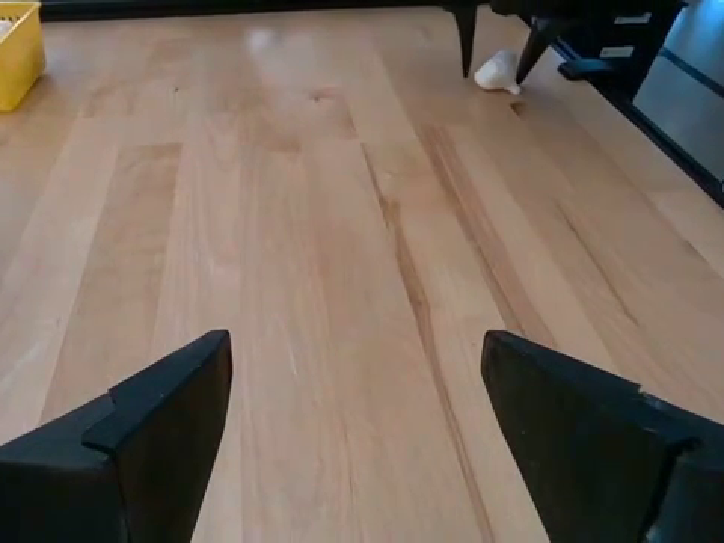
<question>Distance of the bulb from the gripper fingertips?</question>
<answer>41.2 cm.</answer>
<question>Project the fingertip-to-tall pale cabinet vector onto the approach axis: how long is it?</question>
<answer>I don't see the tall pale cabinet anywhere in the frame.</answer>
